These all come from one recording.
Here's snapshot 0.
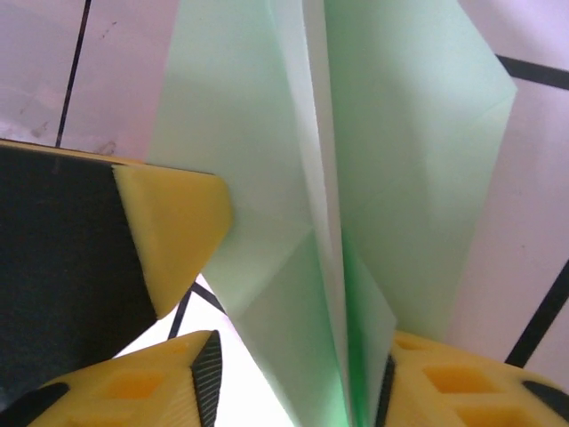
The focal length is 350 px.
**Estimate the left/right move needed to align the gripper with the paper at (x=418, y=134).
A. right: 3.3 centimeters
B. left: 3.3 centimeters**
A.

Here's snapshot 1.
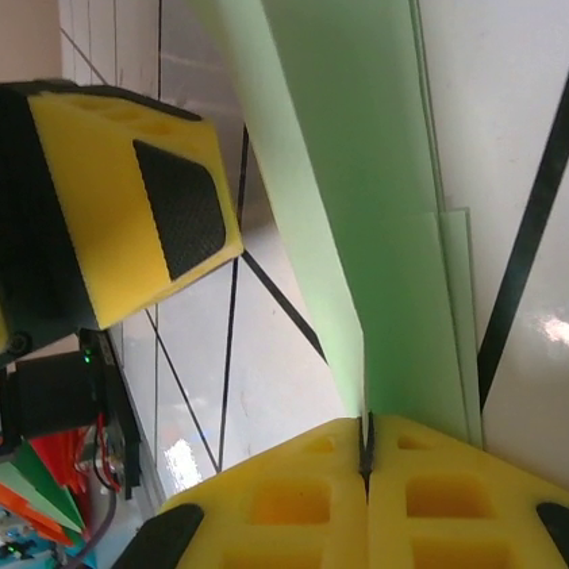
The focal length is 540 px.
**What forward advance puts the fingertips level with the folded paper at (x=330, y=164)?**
1.5 centimeters

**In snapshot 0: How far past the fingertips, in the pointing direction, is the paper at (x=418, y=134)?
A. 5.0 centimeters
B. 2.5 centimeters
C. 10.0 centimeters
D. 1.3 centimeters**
B.

